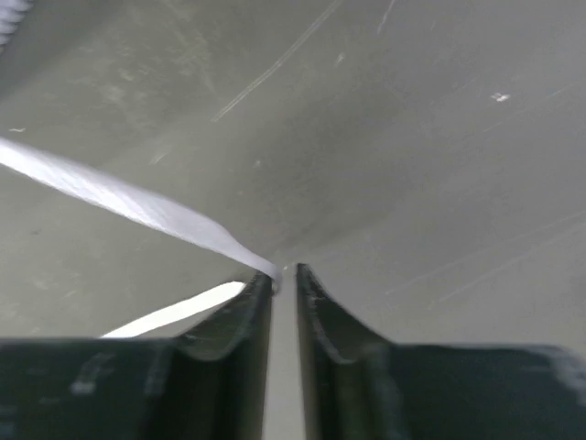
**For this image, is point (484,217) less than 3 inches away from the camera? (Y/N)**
N

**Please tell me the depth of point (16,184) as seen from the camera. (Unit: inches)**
5.9 inches

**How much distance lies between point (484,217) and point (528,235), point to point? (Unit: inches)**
1.1 inches

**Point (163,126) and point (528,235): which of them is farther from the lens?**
point (528,235)

